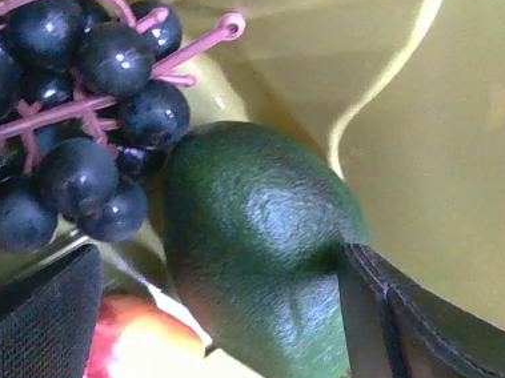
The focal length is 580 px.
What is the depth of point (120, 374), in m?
0.161
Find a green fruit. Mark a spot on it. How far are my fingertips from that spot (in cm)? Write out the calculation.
Where the fingertips would meet: at (219, 256), depth: about 14.9 cm
Green fruit: at (257, 244), depth: about 15.0 cm
Forward = object depth - fingertip depth = 15.0 - 14.9 = 0.1 cm
Right of the fingertips: about 1.0 cm
Down from the fingertips: about -0.3 cm
Straight-line distance = sqrt(forward^2 + right^2 + down^2) = sqrt(0.1^2 + 1.0^2 + (-0.3)^2) = 1.0 cm
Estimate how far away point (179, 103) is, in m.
0.157
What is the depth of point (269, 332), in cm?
15.6
